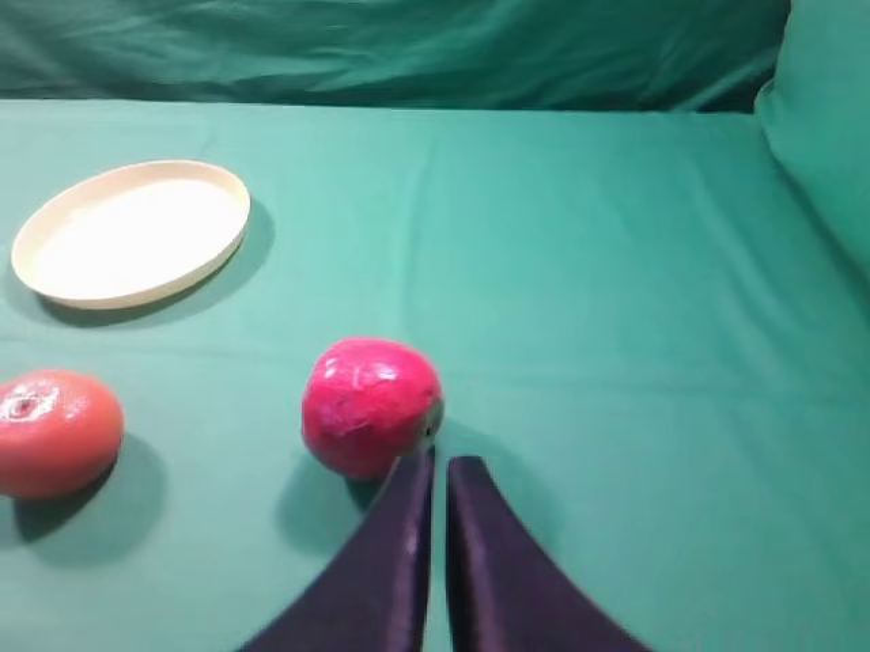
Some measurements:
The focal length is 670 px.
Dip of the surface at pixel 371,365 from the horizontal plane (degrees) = 9 deg
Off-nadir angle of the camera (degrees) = 44 deg
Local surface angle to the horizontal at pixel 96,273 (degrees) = 2 deg
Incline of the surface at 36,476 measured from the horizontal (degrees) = 74 deg
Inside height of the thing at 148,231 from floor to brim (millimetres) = 16 mm
